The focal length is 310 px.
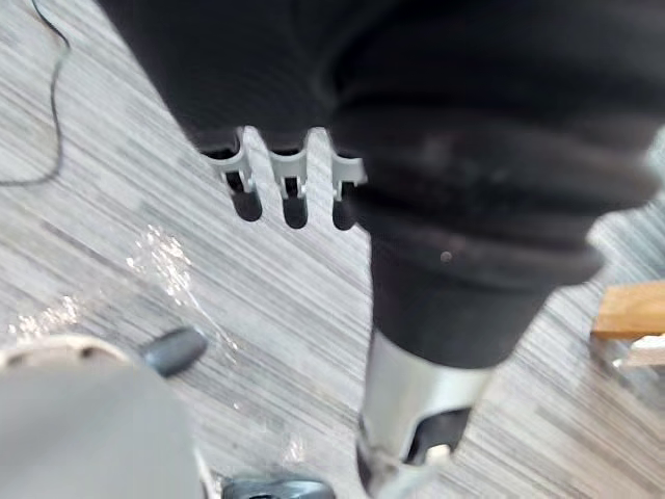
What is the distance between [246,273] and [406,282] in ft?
1.91

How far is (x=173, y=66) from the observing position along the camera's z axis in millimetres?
72

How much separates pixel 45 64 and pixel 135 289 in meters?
0.43

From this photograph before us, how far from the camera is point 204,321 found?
578mm

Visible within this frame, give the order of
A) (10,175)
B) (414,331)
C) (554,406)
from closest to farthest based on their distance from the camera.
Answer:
(414,331) → (10,175) → (554,406)

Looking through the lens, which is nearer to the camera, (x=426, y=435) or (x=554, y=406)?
(x=426, y=435)

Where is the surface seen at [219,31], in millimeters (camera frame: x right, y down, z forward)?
(-23, -44, 61)

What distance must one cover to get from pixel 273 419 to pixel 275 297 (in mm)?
225

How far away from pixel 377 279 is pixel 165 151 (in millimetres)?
655

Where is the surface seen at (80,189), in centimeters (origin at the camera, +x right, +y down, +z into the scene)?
(-45.1, -12.1, 54.6)

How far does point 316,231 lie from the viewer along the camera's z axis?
2.160 feet

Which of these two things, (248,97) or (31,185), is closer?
(248,97)

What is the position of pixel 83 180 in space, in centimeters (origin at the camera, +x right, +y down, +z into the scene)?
(-44.8, -13.8, 54.9)

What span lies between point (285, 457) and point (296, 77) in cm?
66.7

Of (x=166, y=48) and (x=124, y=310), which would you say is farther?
(x=124, y=310)

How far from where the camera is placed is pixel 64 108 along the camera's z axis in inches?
21.69

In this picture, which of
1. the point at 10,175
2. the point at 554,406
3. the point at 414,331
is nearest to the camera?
the point at 414,331

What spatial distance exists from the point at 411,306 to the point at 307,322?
58.2 centimetres

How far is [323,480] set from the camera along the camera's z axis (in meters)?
0.60

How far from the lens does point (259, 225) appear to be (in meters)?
0.63

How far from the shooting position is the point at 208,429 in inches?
21.92

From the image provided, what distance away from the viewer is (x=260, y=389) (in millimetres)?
589

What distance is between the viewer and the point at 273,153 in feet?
0.49
